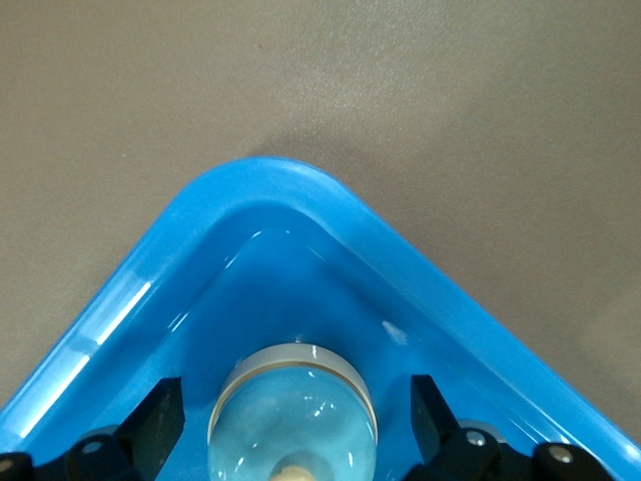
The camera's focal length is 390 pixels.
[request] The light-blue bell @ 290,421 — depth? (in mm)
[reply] 124 mm or so.
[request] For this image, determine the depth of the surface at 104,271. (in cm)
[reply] I'd estimate 14.8 cm.
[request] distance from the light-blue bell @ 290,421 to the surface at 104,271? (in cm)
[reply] About 9.0 cm, straight-line.
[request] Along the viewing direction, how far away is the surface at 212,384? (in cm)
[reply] Depth: 15.2 cm.
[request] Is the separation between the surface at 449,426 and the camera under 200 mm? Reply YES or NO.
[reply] YES.
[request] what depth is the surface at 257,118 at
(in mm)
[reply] Approximately 143 mm.
